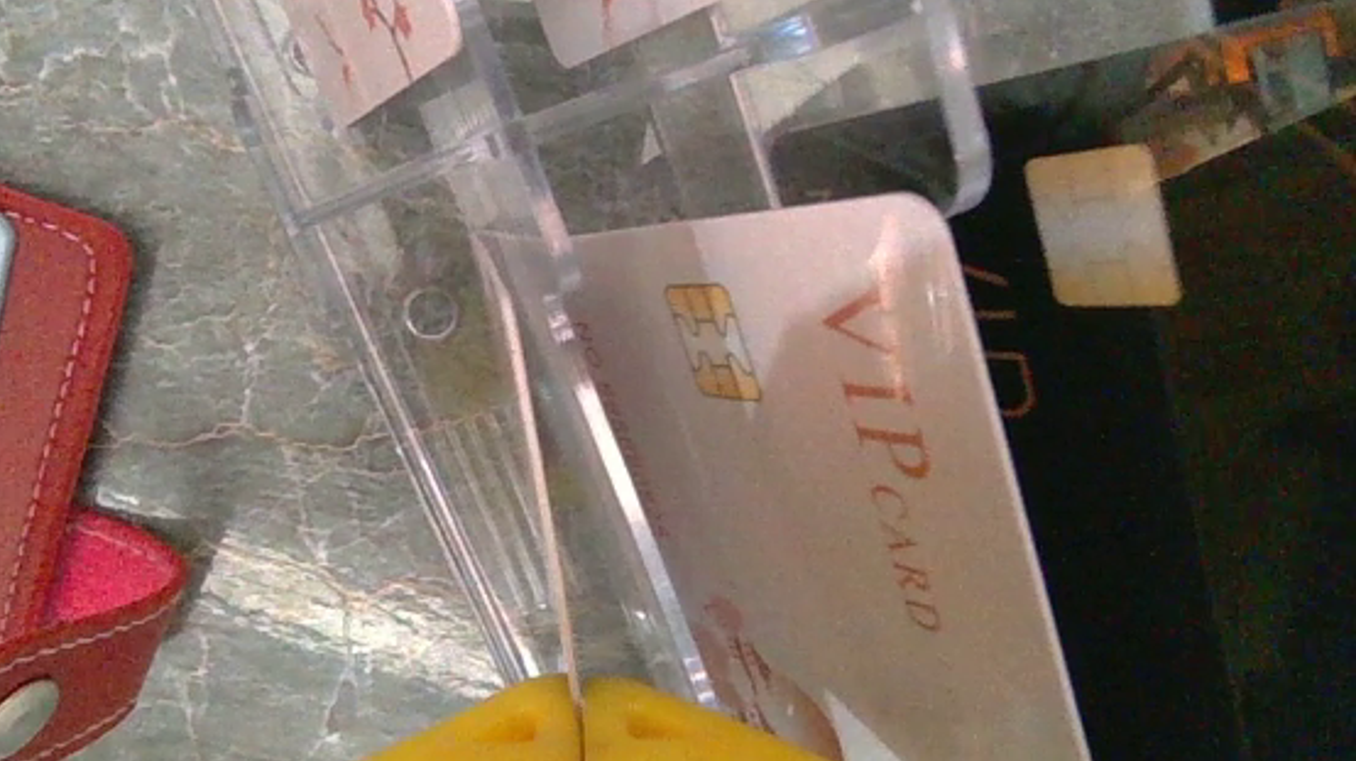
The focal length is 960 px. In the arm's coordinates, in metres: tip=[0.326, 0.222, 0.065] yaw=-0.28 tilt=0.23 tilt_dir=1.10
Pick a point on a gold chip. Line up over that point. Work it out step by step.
Gold chip: at (713, 343)
Where the gripper would land: (571, 533)
Offset right in the image ≈ 0.011 m
Offset up in the image ≈ 0.038 m
Image right, in the arm's axes = (cos(yaw), sin(yaw)) = (cos(-0.28), sin(-0.28)) = (0.961, -0.276)
Image up, in the arm's axes = (-sin(yaw), cos(yaw)) = (0.276, 0.961)
Move = offset right × image right + offset up × image up = 0.011 × (0.961, -0.276) + 0.038 × (0.276, 0.961) = (0.021, 0.033) m
Target = tip + move = (0.326, 0.222) + (0.021, 0.033) = (0.347, 0.255) m
Length of the move = √(0.021² + 0.033²) = 0.039 m
Lined up to begin with (within 0.02 m)? 0.039 ≥ 0.02, so no
